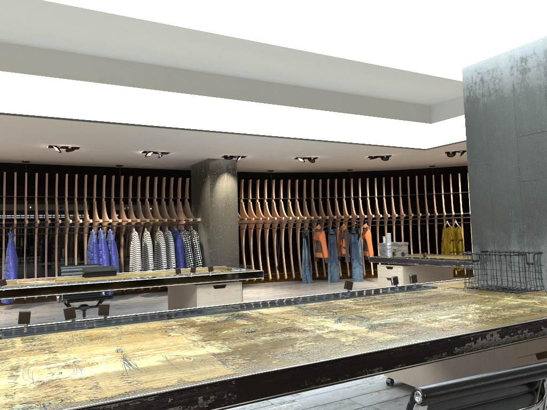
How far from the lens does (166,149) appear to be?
8631 millimetres

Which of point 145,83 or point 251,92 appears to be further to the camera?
point 251,92

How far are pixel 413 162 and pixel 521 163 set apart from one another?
25.8 feet

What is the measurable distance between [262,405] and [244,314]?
100 cm

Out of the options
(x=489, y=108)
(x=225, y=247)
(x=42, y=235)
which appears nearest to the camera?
(x=489, y=108)

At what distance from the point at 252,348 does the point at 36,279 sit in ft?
13.3

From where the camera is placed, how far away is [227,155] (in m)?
9.47

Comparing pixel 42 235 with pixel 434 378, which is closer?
pixel 434 378

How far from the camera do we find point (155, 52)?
159 inches

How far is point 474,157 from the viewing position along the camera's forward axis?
12.6 feet

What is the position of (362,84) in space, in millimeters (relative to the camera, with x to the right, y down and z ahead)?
(960, -1211, 5082)

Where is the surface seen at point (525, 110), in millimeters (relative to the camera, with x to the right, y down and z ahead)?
(1848, -636, 3476)

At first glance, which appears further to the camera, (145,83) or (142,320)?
(145,83)

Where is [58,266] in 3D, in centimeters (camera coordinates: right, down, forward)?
(-710, 231, 1564)

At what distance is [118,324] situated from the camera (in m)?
2.47

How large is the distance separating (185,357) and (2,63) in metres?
3.13

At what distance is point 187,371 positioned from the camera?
5.29 ft

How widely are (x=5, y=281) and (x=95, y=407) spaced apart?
3.76 metres

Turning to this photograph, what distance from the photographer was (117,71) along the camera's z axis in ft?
13.7

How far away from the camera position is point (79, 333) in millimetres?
2293

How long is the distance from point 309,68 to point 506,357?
299cm

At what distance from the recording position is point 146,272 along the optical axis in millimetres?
5957

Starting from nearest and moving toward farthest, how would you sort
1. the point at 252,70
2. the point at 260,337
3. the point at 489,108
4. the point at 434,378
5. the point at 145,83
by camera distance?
the point at 260,337, the point at 434,378, the point at 489,108, the point at 145,83, the point at 252,70
